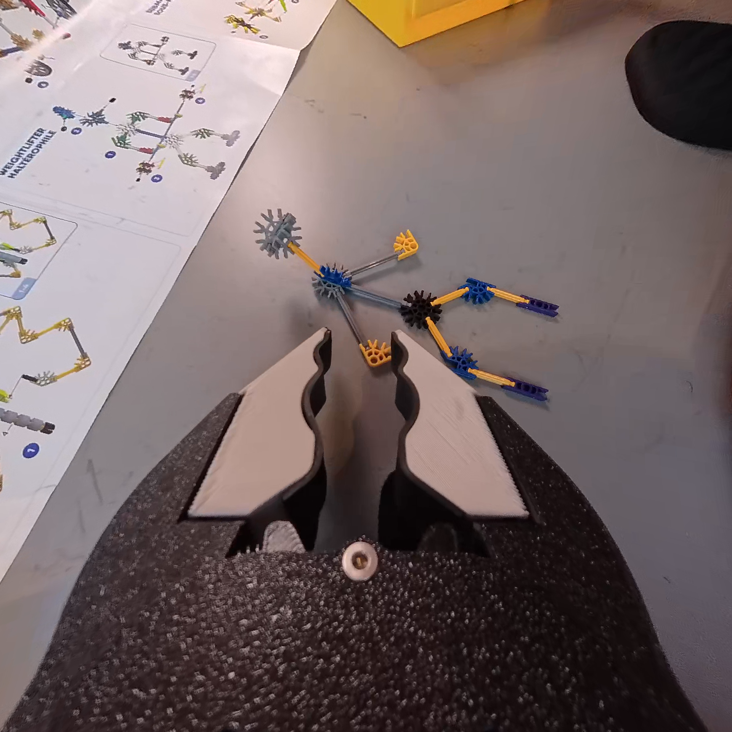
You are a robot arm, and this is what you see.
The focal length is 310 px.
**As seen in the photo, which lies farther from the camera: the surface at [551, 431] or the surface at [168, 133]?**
the surface at [168, 133]

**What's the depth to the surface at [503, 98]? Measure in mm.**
approx. 241 millimeters

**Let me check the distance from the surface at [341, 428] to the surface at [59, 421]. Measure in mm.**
approx. 135 millimeters

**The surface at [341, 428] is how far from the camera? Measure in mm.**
approx. 155 millimeters

